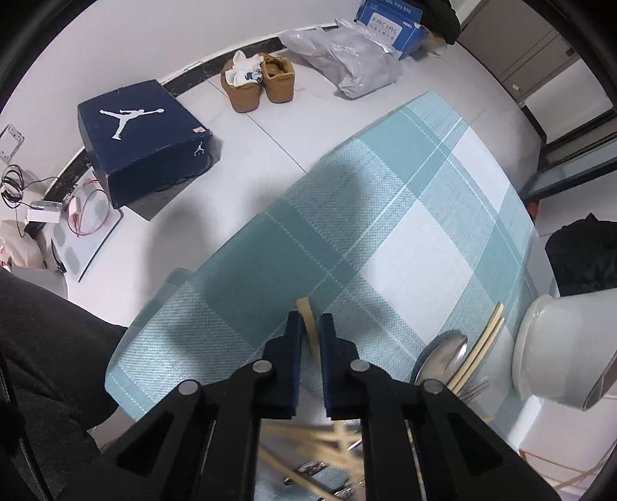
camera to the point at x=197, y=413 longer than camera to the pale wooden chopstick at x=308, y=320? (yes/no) No.
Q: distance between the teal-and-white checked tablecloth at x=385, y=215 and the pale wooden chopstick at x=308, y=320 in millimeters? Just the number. 78
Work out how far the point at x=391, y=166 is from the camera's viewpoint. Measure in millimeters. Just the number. 145
